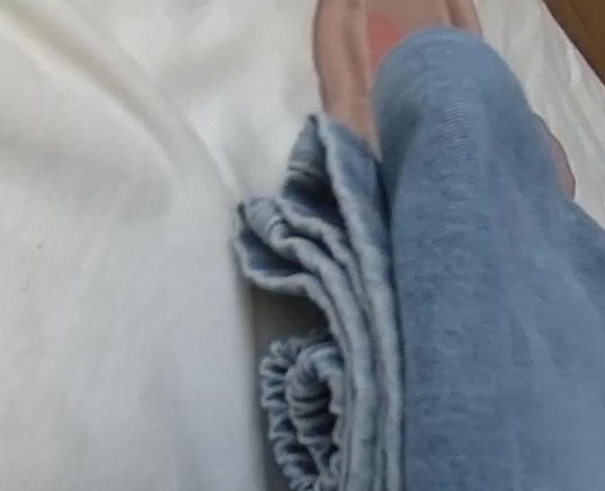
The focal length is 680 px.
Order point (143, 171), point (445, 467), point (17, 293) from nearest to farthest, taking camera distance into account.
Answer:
point (445, 467)
point (17, 293)
point (143, 171)

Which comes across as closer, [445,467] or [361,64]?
[445,467]

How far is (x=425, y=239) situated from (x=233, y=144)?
0.264ft

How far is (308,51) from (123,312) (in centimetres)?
11.8

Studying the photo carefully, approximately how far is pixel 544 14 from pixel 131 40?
12.38 inches

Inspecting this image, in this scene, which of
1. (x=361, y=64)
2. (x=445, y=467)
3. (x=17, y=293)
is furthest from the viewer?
(x=361, y=64)

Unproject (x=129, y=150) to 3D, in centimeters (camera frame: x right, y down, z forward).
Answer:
(-4.6, -2.7, 17.3)

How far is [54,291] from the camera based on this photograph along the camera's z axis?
5.93 inches

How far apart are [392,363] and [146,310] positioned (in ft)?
0.22

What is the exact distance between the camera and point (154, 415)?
155 millimetres

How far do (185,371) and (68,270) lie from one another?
1.55 inches

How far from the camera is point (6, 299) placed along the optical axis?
0.14 metres

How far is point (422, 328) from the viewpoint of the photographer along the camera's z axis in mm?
127

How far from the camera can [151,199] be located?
0.566ft

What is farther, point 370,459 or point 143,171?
point 143,171

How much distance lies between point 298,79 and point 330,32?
0.03 metres

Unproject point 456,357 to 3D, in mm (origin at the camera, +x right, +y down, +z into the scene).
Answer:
(29, 21, 123)

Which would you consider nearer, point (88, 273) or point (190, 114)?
point (88, 273)

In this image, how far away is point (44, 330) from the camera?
146 mm

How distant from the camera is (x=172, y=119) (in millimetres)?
182

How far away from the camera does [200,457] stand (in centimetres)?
15.9

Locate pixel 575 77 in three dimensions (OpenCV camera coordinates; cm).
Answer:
(17.0, -11.9, 40.6)

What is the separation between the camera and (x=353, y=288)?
143mm
